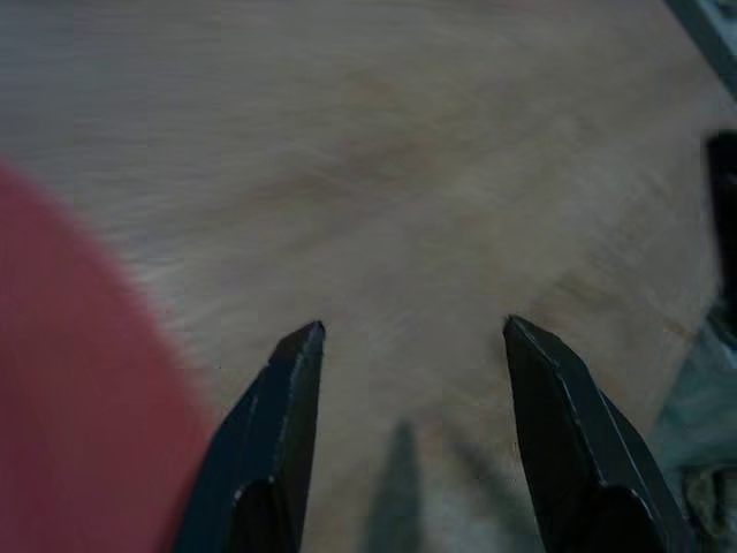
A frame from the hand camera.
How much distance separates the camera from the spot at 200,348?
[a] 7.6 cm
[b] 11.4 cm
b
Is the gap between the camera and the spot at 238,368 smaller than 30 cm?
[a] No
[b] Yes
b
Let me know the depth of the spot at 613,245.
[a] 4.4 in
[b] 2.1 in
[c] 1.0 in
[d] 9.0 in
d
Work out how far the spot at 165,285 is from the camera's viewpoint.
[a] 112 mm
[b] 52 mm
a
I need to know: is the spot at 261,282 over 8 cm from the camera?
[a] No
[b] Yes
b
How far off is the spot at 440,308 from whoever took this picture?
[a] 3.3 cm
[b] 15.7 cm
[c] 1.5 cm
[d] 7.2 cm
b
